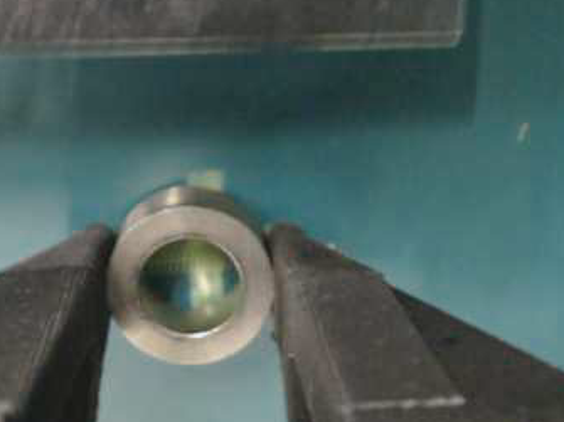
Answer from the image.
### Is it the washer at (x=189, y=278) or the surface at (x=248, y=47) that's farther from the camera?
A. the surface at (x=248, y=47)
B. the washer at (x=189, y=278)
B.

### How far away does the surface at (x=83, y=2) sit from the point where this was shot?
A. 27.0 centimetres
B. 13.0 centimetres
B.

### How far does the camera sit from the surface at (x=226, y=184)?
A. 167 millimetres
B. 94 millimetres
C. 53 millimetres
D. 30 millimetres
A.

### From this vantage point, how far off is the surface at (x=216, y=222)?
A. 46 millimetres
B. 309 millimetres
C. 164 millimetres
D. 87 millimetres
C.

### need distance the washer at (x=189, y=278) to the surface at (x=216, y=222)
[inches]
0.6 inches

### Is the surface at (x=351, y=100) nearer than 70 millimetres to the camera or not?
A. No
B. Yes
A.

